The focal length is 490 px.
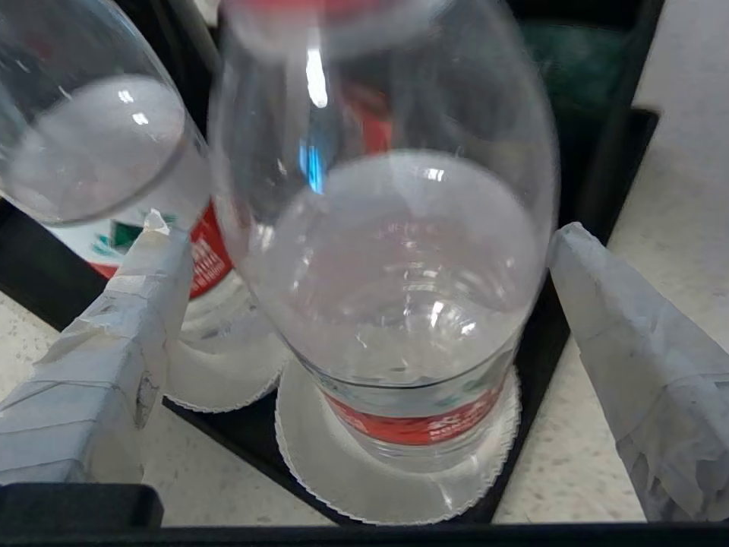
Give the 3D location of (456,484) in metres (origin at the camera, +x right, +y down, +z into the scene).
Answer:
(0.034, 0.079, 0.186)

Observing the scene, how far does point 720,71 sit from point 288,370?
0.902 ft

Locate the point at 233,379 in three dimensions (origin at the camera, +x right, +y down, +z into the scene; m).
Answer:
(-0.061, 0.049, 0.225)

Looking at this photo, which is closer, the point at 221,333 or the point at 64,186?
the point at 64,186

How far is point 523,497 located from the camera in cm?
19.3

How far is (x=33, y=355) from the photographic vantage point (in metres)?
0.270

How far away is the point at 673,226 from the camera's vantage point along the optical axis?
0.236 metres

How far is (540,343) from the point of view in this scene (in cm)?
20.9

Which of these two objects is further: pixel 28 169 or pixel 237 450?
pixel 237 450

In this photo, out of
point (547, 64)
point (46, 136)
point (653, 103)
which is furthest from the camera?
point (653, 103)

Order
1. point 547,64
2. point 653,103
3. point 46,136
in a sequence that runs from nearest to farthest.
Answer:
point 46,136, point 547,64, point 653,103

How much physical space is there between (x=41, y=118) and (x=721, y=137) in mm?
293

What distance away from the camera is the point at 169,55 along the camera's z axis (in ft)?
0.706

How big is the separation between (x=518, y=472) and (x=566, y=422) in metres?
0.028

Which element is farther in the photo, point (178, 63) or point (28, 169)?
point (178, 63)

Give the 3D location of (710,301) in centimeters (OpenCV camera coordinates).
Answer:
(14.6, 1.2, 21.6)

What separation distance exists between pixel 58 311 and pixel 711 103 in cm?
37.1

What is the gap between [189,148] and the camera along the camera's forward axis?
15.8cm

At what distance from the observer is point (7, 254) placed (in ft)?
0.997

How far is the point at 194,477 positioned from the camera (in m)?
0.218

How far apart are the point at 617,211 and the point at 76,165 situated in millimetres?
227

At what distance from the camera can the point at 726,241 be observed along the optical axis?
228 millimetres
